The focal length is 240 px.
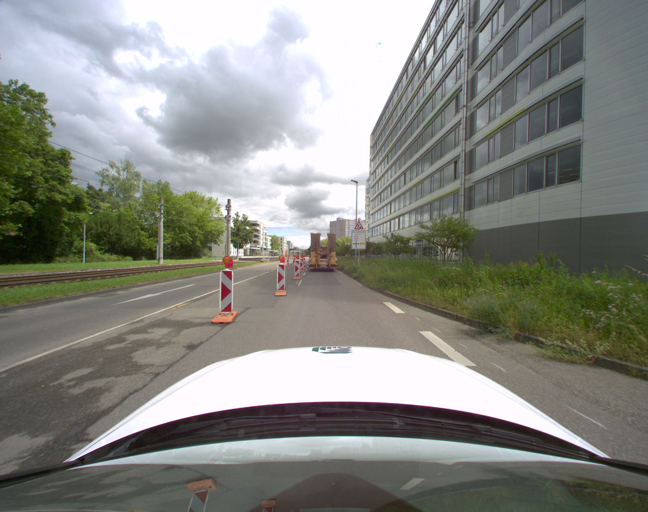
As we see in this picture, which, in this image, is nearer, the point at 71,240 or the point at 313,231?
the point at 313,231

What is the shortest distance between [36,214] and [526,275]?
37.4 metres

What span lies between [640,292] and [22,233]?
47193 mm

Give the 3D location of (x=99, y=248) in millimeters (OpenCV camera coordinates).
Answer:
(-36913, -895, 39017)

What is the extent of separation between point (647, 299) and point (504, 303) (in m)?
1.83

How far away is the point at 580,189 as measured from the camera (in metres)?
13.3

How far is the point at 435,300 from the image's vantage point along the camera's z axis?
666 cm

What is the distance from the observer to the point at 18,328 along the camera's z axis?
5.04 m

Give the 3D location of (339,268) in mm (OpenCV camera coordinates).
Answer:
(1106, 1333, 24179)

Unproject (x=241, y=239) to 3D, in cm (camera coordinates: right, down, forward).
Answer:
(-2564, -431, 7156)

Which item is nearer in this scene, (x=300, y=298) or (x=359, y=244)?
(x=300, y=298)

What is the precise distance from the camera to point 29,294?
7417 mm

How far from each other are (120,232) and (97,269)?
2324cm

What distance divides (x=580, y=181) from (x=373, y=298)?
562 inches

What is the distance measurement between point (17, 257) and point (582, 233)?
164 feet

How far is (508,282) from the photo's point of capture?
540cm

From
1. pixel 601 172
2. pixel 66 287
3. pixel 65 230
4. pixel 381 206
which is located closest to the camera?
pixel 66 287

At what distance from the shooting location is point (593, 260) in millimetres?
12767

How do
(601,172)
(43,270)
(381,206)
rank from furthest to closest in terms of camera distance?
1. (381,206)
2. (43,270)
3. (601,172)

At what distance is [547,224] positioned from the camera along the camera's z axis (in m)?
14.7

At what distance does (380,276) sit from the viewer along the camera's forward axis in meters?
10.8

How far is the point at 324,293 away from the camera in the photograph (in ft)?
31.0

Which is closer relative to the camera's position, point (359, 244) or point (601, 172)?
point (601, 172)
